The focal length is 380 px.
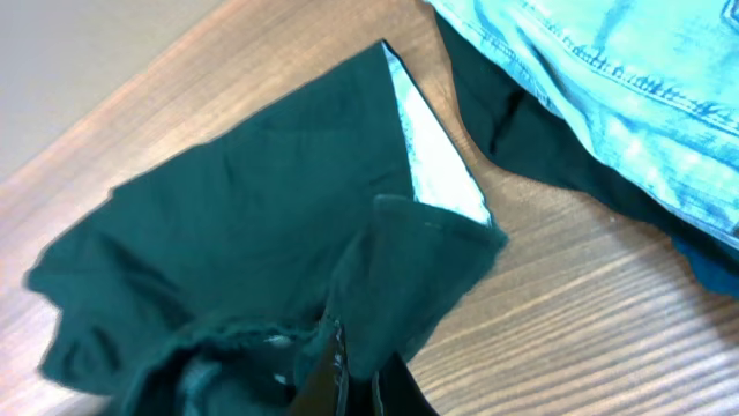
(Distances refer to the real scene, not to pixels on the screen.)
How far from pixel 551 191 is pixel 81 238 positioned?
529 mm

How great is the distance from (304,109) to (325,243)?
0.145 metres

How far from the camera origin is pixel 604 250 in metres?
0.269

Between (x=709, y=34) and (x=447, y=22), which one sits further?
(x=447, y=22)

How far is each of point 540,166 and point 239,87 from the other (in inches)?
13.76

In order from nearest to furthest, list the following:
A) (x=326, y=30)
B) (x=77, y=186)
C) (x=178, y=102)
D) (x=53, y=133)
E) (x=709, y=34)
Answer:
(x=709, y=34)
(x=326, y=30)
(x=178, y=102)
(x=77, y=186)
(x=53, y=133)

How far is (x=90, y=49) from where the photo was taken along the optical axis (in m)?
0.484

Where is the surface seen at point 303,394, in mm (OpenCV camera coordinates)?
(-10, 30, 61)

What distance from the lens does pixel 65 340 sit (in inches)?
16.90

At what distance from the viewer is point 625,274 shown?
26.0 cm

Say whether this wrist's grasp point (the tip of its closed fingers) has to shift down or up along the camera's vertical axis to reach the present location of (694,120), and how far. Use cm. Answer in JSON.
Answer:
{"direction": "up", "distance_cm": 8.5}

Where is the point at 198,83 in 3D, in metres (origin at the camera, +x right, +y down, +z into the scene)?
(-0.217, -0.159, 0.482)

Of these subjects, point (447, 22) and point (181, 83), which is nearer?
point (447, 22)

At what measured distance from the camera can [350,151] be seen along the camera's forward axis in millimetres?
359

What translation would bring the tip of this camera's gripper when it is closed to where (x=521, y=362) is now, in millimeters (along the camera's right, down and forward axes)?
(113, 78, 176)

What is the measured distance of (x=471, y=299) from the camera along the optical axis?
0.294 m

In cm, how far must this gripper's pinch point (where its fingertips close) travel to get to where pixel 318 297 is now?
24.9

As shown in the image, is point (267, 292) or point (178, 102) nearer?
point (267, 292)

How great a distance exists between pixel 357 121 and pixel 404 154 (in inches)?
2.42

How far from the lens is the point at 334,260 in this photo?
339mm

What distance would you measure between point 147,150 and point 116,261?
14.8 centimetres

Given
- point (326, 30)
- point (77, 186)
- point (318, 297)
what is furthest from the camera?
point (77, 186)

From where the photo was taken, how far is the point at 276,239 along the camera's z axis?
368 millimetres

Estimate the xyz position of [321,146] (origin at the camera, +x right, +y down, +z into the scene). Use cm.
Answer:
(-4.4, -6.0, 37.3)

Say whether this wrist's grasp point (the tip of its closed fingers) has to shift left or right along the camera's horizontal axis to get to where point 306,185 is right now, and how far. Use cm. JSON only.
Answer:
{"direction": "left", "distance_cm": 5.8}

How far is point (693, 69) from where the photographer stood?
0.227 m

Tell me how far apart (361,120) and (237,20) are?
0.257 m
